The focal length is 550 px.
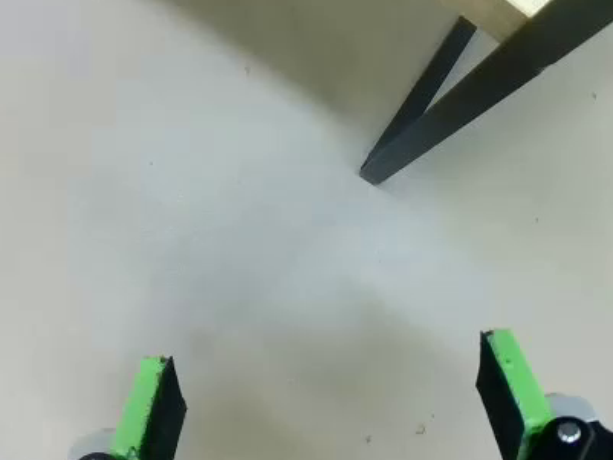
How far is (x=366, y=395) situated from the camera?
24.7 cm

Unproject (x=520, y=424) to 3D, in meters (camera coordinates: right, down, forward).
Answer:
(0.043, 0.040, 0.102)

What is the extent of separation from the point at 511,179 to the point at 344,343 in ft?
0.379

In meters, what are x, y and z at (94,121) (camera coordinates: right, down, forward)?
(-0.100, -0.050, 0.243)

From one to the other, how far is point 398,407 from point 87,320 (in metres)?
0.148

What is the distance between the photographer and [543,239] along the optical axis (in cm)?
26.2

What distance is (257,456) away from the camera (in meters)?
0.239

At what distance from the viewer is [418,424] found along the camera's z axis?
248 millimetres

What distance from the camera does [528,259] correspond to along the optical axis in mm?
260

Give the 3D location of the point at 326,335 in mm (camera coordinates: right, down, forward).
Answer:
(9, 48, 247)

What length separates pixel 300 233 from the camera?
0.817ft

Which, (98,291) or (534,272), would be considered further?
(534,272)

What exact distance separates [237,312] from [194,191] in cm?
5.8

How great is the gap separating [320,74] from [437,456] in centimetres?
19.4

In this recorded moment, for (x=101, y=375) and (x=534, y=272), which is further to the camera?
(x=534, y=272)

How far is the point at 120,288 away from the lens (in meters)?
0.239

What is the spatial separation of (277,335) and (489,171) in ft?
0.425

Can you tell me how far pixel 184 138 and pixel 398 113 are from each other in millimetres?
102

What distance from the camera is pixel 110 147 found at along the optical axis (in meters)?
0.243

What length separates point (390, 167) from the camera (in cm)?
22.6
